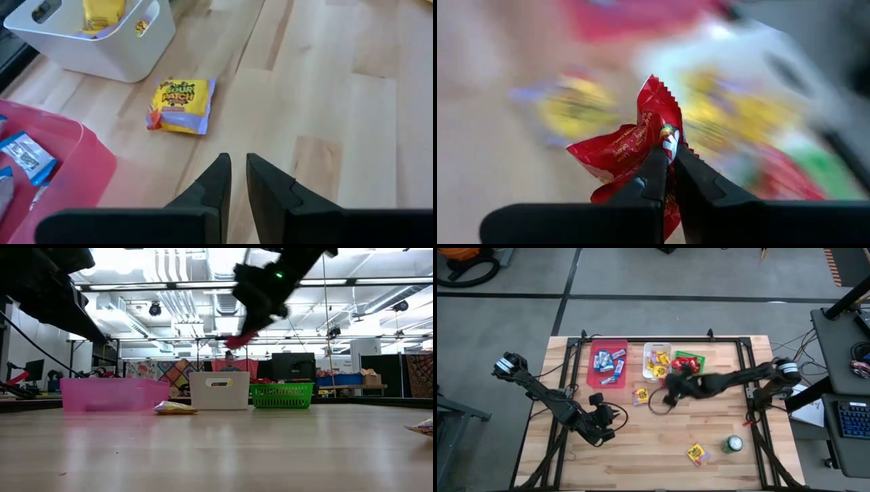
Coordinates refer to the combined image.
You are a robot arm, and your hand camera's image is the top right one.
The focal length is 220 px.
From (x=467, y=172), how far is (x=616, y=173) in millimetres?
178

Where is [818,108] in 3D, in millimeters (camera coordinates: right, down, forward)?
(249, -18, 324)

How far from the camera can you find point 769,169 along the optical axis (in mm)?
264

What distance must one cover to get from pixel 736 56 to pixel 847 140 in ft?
0.657

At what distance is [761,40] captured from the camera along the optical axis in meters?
0.383

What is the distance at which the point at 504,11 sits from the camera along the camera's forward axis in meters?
0.290

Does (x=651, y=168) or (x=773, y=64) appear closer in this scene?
(x=651, y=168)

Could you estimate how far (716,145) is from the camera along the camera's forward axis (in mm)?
252

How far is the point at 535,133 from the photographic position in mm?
232

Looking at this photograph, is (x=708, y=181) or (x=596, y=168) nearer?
(x=708, y=181)

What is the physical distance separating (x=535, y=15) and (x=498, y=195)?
0.237 metres

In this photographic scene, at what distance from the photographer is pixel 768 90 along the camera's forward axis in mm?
325

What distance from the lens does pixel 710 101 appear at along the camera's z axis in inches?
11.11

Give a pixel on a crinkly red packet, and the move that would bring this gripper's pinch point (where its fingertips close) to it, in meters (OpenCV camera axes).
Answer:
(639,146), offset (-0.017, -0.005, 0.003)

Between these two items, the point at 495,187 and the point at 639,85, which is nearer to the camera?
the point at 495,187

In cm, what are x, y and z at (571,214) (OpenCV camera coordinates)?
(-1.2, 1.4, 3.3)

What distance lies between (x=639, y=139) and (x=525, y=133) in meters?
0.172

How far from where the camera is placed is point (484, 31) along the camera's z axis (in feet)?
0.888
